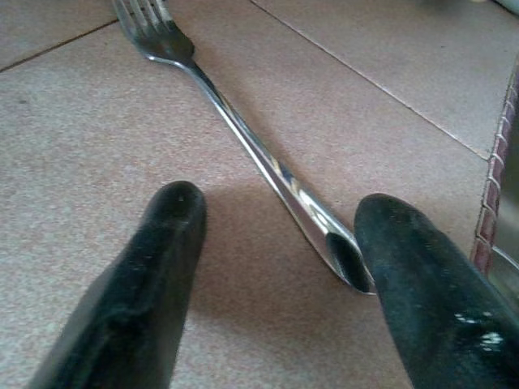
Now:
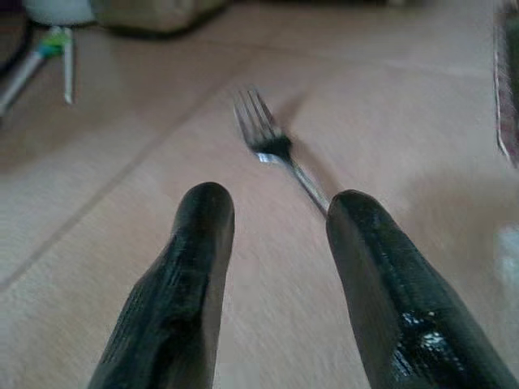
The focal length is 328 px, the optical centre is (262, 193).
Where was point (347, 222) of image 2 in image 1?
on the gripper
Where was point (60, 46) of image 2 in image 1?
out of view
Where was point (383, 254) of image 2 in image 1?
on the gripper
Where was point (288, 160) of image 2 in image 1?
moved
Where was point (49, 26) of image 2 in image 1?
out of view
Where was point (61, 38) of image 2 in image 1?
out of view
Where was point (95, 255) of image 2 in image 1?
out of view
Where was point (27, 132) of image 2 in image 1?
out of view
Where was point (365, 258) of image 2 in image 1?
on the gripper
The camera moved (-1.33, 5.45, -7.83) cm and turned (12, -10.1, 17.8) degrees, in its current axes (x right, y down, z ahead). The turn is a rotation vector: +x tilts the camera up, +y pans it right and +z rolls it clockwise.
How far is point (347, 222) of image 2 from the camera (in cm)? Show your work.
Same point in image 1: it moves with the camera, so can't triangulate
Depth ≈ 8.5 cm
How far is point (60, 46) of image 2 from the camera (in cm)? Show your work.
Same point in image 1: out of view, so can't triangulate
Depth ≈ 31.1 cm
